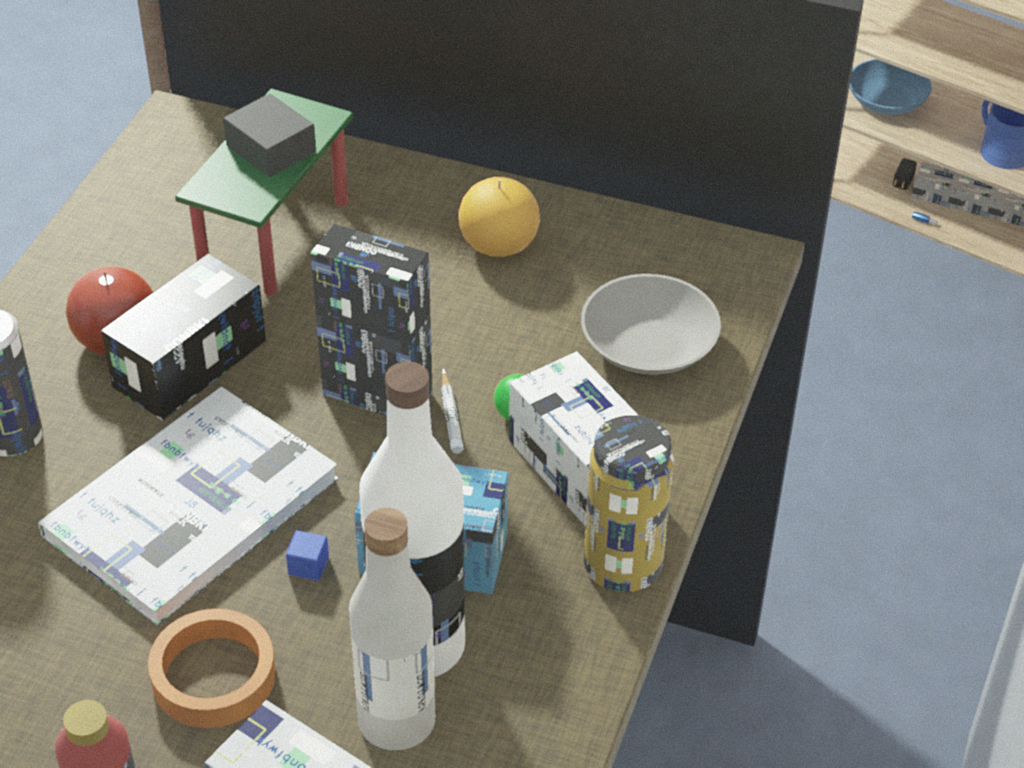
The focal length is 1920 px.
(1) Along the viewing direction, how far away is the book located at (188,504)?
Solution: 1.61 m, roughly.
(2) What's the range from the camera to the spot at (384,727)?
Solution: That's 1.45 m.
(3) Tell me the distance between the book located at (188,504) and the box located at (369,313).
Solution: ~0.22 m
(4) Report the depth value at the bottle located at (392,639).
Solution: Looks like 1.37 m.
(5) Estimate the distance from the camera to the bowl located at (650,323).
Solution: Close to 1.80 m.
